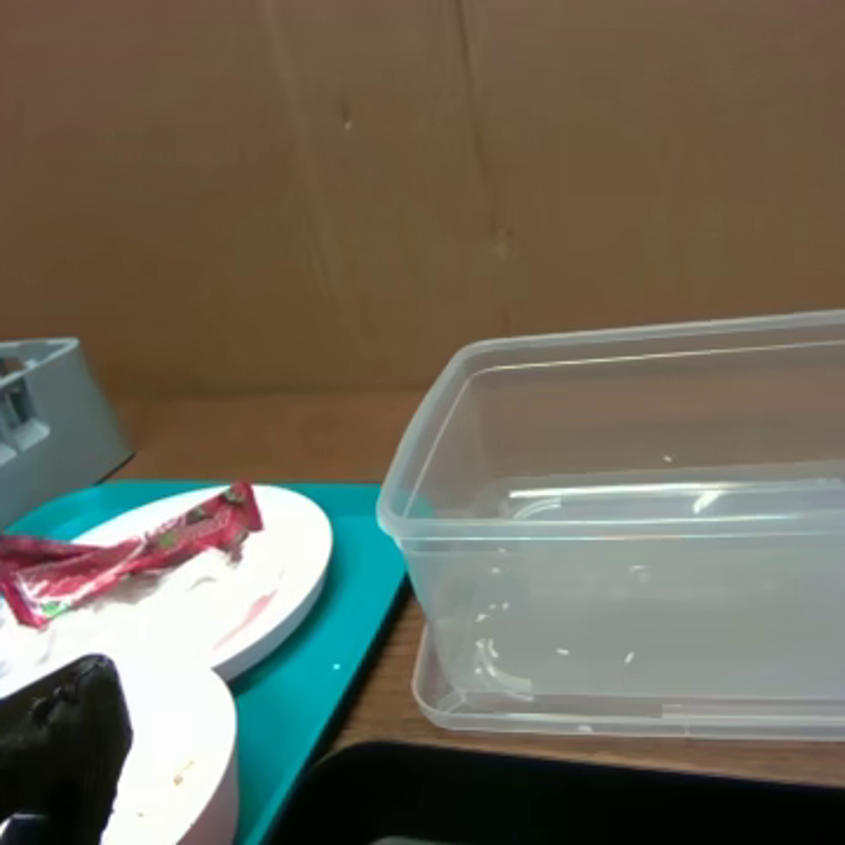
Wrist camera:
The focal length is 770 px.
> Should someone behind the camera, looking the same way, grab the wrapper with their left or right hand to avoid reaching across their body?
A. right B. left
B
> After the wrist spins the camera 360 degrees about its viewing axis, where does the tub at (773,517) appear, right or left?
A. right B. left
A
> Camera's-eye view: which sideways move, left or right, would carry the gripper clear of the wrapper?
A. left B. right
B
